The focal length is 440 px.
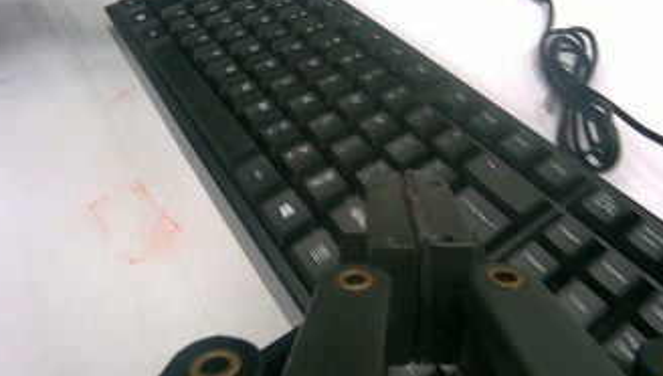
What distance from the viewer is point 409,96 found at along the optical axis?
0.207 m

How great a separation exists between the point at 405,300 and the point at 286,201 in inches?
4.04

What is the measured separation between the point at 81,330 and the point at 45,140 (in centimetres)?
11.9

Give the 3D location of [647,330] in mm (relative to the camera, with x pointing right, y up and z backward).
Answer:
(99, -45, -130)

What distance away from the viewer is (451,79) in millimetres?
217

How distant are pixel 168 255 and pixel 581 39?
0.842 ft

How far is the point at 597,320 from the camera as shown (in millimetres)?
133

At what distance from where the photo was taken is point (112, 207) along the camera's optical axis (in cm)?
20.7

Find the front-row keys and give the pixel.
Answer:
(320, 245)

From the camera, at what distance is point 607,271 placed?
0.466 feet

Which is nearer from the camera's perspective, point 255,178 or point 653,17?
point 255,178

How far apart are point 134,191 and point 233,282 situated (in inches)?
2.88

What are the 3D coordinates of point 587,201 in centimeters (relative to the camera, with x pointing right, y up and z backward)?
(9.8, -0.5, -16.1)

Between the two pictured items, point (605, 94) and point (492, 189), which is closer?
point (492, 189)

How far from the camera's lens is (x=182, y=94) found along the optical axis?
229mm

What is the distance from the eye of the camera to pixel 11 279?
7.31 inches

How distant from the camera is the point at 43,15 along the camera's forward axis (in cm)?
32.9
